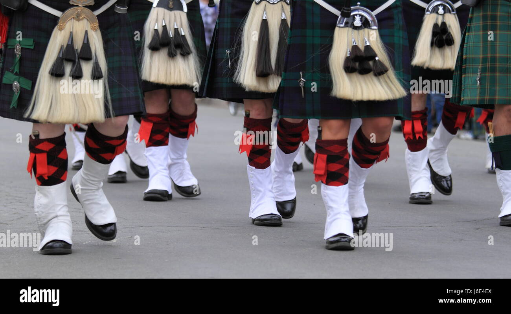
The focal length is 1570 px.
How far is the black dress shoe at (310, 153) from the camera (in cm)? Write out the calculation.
Edges: (306, 144), (312, 164)
Real size across the line of sight ≈ 19.5 cm
Apparent size = √((312 − 306)² + (164 − 144)²) = 21 px
Depth = focal length × real size / apparent size = 1570 × 19.5 / 21 = 1457.9 cm
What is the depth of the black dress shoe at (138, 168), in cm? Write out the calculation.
Edges: (127, 153), (148, 178)
Real size across the line of sight ≈ 27.4 cm
Apparent size = √((148 − 127)² + (178 − 153)²) = 33 px
Depth = focal length × real size / apparent size = 1570 × 27.4 / 33 = 1303.6 cm
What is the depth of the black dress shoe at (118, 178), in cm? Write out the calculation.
Edges: (107, 178), (126, 178)
Real size across the line of sight ≈ 16.4 cm
Apparent size = 126 − 107 = 19 px
Depth = focal length × real size / apparent size = 1570 × 16.4 / 19 = 1355.2 cm
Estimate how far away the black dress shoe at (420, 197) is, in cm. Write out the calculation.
Edges: (408, 198), (431, 198)
Real size across the line of sight ≈ 16.6 cm
Apparent size = 431 − 408 = 23 px
Depth = focal length × real size / apparent size = 1570 × 16.6 / 23 = 1133.1 cm
